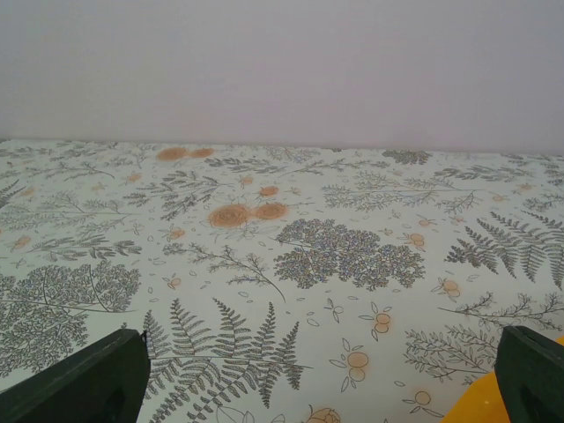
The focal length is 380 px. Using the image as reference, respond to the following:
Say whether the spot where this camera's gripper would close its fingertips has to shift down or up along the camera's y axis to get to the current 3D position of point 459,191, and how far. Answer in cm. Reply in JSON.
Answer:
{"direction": "up", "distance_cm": 5.5}

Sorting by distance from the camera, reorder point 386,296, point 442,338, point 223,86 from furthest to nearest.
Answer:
point 223,86 → point 386,296 → point 442,338

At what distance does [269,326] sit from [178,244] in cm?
13.0

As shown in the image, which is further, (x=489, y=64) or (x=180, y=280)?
(x=489, y=64)

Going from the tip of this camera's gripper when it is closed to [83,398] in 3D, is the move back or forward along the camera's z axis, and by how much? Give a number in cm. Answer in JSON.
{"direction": "back", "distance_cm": 1.8}

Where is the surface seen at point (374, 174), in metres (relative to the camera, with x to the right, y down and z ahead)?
(0.105, -0.042, 0.418)

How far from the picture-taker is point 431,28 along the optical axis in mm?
384

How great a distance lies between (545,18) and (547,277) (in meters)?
0.264

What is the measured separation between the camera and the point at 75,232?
380 mm

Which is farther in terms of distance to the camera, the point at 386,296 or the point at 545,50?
the point at 545,50

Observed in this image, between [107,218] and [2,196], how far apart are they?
0.153 meters

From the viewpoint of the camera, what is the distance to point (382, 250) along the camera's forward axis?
310 millimetres

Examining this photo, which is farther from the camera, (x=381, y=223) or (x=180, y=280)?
(x=381, y=223)

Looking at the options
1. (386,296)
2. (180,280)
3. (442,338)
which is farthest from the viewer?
(180,280)

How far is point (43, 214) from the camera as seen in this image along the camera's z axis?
41.2 centimetres

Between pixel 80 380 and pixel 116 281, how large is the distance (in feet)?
0.842

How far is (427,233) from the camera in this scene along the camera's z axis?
32.3cm

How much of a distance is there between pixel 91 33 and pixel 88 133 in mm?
145

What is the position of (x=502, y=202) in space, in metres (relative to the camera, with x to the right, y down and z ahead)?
(0.215, -0.009, 0.349)

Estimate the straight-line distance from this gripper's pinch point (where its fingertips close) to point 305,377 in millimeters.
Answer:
145

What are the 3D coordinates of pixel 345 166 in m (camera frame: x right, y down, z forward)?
(0.076, -0.053, 0.440)

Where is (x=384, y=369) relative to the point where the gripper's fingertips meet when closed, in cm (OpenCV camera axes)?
(5.1, 6.0, 12.7)

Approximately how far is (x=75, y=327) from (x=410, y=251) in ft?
0.844

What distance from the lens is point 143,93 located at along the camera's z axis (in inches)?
20.24

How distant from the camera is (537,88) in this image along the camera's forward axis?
1.272 ft

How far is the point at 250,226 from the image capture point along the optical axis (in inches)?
14.09

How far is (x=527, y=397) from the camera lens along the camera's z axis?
0.258ft
